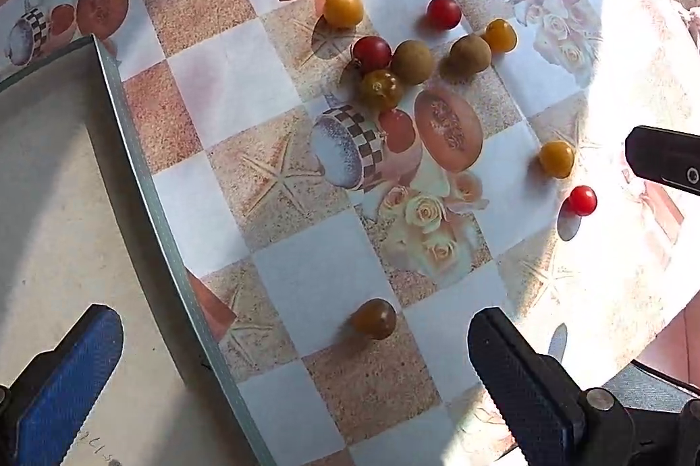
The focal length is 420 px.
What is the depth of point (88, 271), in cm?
22.6
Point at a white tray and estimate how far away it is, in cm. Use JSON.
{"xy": [28, 210], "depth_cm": 23.1}
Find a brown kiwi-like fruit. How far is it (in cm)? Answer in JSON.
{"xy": [414, 64], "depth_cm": 22.0}
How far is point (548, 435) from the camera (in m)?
0.060
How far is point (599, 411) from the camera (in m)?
0.056
